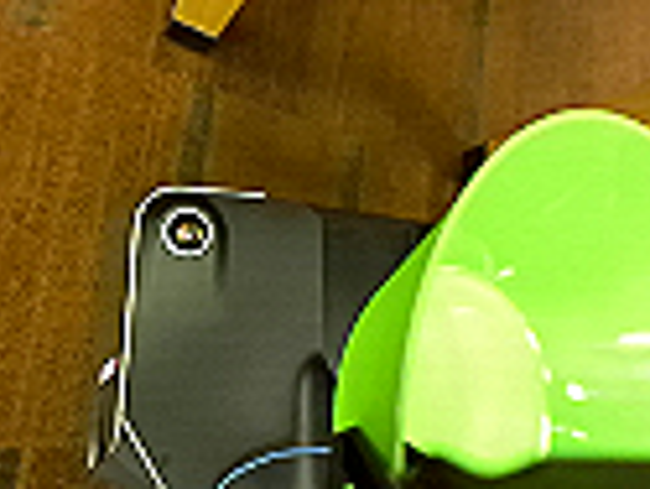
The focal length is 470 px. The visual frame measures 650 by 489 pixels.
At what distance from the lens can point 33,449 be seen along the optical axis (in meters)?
0.648

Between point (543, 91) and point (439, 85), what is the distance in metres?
0.348

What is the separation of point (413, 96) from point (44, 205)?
2.544 feet

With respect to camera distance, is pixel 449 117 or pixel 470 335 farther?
pixel 449 117

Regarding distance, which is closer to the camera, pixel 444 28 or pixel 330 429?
pixel 330 429

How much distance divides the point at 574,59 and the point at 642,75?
0.994 ft

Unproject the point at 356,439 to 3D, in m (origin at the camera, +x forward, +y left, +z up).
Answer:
(0.142, -0.009, -0.058)

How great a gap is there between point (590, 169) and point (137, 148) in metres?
0.722

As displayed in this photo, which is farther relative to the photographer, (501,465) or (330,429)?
(330,429)

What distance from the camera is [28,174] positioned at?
67.6cm

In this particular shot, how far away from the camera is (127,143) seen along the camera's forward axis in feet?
2.457

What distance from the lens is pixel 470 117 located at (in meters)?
1.144

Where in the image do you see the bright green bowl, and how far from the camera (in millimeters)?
[574,299], 210 millimeters

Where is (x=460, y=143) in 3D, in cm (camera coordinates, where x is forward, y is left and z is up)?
(112.1, -30.8, 23.4)

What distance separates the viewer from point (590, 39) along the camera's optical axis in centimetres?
138.6

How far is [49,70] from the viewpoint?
70.1 cm

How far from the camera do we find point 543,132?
6.01 inches

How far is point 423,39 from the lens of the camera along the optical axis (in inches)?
43.01
